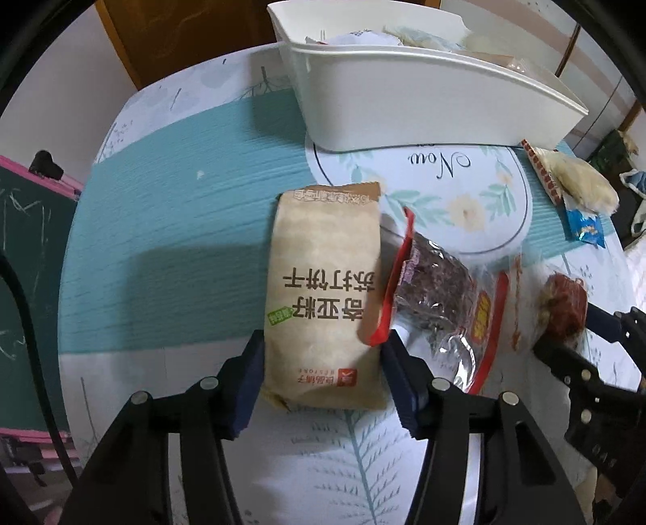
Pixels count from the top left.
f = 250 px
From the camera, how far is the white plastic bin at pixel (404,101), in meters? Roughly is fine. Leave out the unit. 0.12
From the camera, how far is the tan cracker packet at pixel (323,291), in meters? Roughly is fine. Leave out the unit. 0.12
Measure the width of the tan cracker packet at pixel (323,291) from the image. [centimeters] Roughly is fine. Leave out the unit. 6
